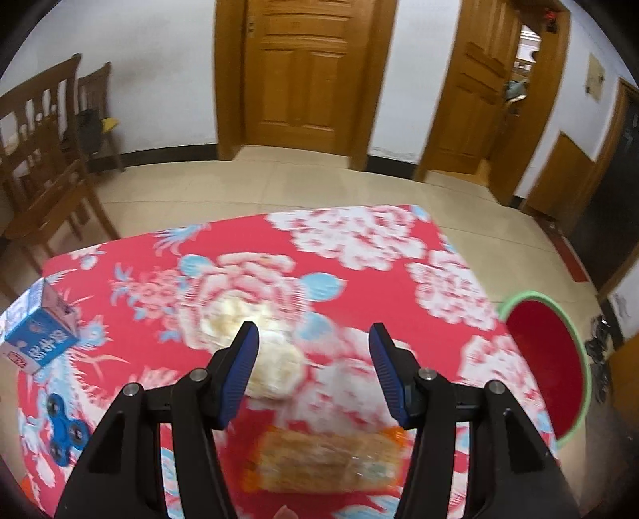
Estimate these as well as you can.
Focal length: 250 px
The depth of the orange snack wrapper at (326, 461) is 11.3cm.
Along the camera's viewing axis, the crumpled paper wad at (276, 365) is 14.3cm out.
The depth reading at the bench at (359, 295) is 22.3cm.
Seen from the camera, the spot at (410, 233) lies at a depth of 29.1cm.
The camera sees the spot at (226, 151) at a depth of 146.9cm.
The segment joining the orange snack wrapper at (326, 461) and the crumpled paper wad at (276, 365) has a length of 7.0cm.
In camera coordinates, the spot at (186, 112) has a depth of 121.0cm.
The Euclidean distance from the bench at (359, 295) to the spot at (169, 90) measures 172.7cm.
